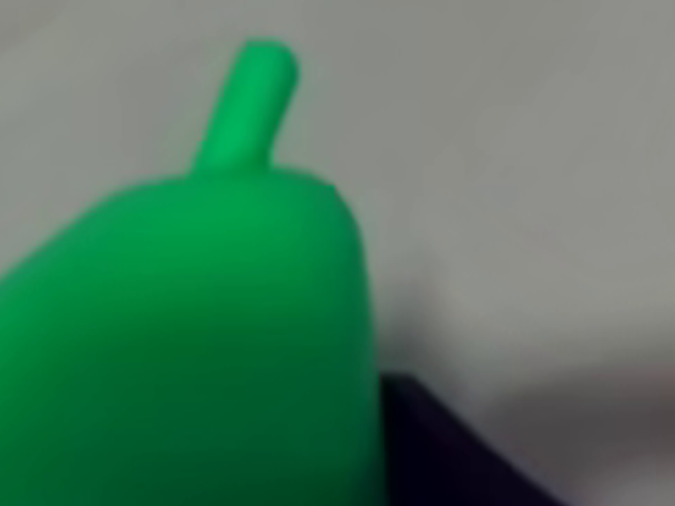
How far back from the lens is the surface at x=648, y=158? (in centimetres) Close to 38.7 cm.
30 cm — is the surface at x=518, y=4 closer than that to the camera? No
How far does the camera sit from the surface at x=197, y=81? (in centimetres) That's 44.0 cm.
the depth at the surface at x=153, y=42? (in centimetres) About 45.2 cm from the camera.
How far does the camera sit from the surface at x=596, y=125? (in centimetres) About 39.7 cm.
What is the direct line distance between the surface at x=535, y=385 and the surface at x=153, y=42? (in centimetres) Looks like 21.7 cm.
